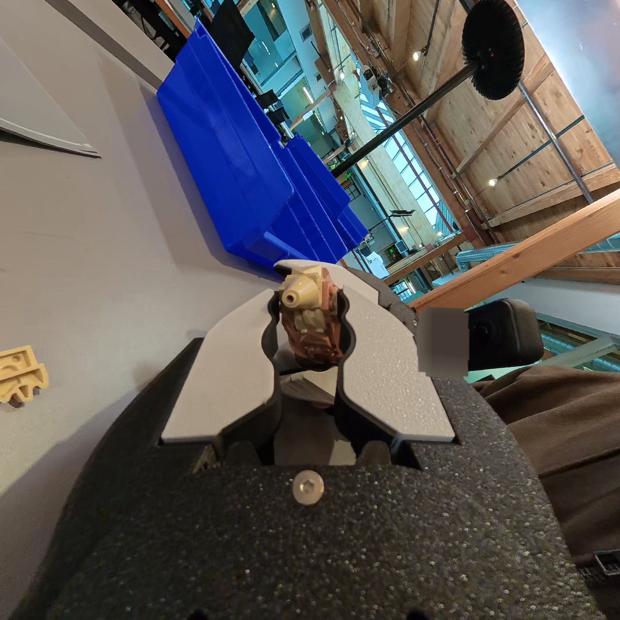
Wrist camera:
More than 20 centimetres between the camera and the spot at pixel x=29, y=325?
A) No B) Yes
-> A)
The spot at pixel x=500, y=62 or the spot at pixel x=348, y=296, farther from camera?
A) the spot at pixel x=348, y=296 B) the spot at pixel x=500, y=62
-> B)
Now determine: the spot at pixel x=26, y=389 or the spot at pixel x=118, y=352, which is farther from the camera?
A) the spot at pixel x=26, y=389 B) the spot at pixel x=118, y=352
-> B)
Which is more close to camera, the spot at pixel x=531, y=95 or the spot at pixel x=131, y=137?
A) the spot at pixel x=131, y=137 B) the spot at pixel x=531, y=95
-> A)
How far is it from the spot at pixel x=118, y=352 over to the spot at pixel x=348, y=296?
A) 18.1 centimetres B) 12.2 centimetres
-> B)
